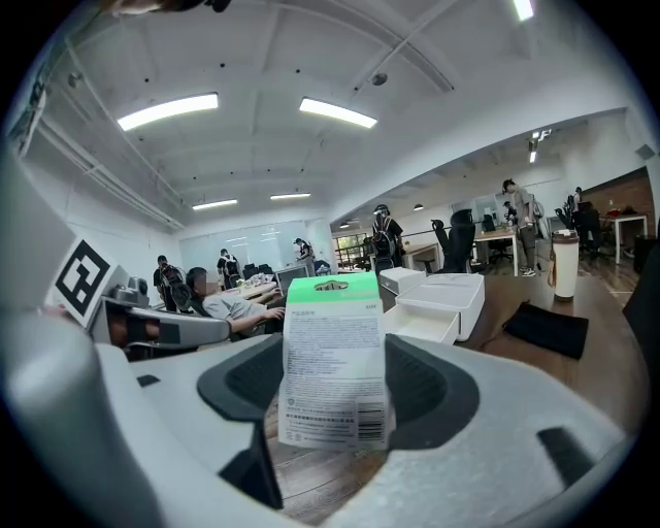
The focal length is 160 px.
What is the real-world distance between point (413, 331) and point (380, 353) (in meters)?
0.337

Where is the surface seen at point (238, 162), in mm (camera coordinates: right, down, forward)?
(-2383, -2507, 3329)

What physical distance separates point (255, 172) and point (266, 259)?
8.850ft

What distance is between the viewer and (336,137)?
3182mm

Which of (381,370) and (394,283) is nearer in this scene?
(381,370)

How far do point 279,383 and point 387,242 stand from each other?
1.982 meters

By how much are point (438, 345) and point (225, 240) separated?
5.478 m

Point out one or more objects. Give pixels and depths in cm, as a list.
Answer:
- small package (334, 361): 8.7 cm

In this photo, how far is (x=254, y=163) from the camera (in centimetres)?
355.1

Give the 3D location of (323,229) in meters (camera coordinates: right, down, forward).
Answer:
(-0.251, -1.066, 5.621)

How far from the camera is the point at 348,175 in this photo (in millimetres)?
4230

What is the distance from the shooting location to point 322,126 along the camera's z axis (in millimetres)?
2794

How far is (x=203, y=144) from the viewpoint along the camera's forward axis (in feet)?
7.650

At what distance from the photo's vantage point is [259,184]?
14.201 feet

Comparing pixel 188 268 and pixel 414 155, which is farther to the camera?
pixel 188 268

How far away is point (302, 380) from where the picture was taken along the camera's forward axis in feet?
0.272

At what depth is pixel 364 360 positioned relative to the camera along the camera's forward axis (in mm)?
85

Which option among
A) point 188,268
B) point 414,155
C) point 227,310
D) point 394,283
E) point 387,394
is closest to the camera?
point 387,394
